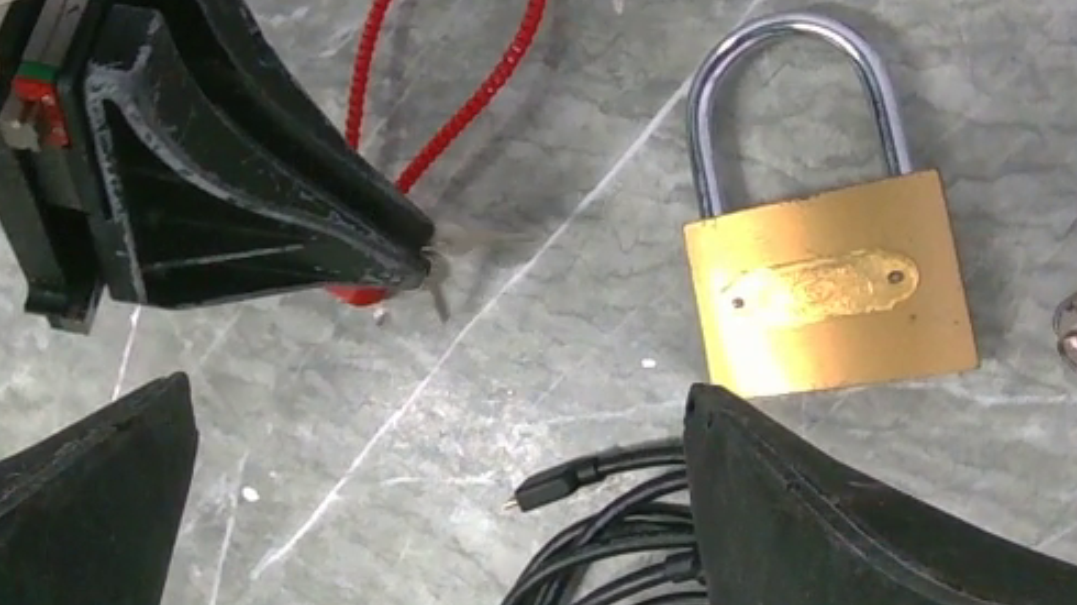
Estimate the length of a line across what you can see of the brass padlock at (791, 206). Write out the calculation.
Physical span ~ 6.4 cm
Edges: (687, 226), (940, 180)
Apparent span = sqrt((940 - 687)**2 + (226 - 180)**2) = 257 px
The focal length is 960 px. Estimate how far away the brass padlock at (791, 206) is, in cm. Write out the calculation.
Distance = focal length * physical span / apparent span = 960 * 6.4 / 257 = 23.9 cm
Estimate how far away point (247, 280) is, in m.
0.274
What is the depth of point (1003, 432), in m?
0.238
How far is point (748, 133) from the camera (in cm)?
26.8
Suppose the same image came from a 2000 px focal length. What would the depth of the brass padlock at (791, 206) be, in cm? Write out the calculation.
Distance = focal length * physical span / apparent span = 2000 * 6.4 / 257 = 49.8 cm
